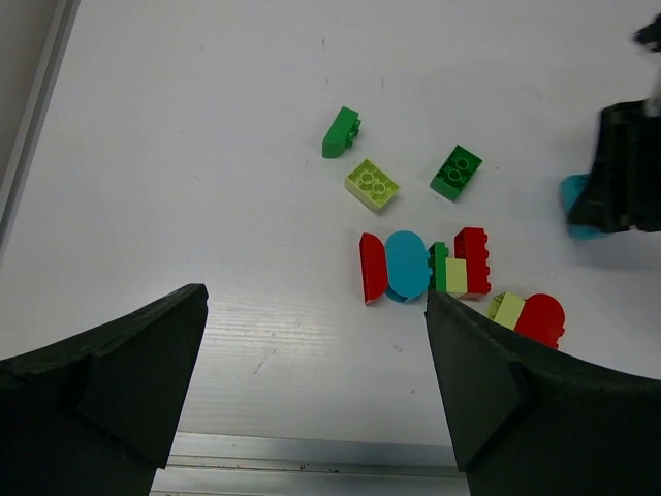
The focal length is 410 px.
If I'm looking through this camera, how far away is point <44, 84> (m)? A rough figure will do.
0.46 m
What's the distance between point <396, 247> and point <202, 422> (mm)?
233 mm
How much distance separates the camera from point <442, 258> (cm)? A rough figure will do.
37 cm
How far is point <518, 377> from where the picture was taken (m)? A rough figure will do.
0.08 m
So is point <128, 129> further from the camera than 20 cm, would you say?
Yes
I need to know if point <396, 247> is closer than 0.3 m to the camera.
No
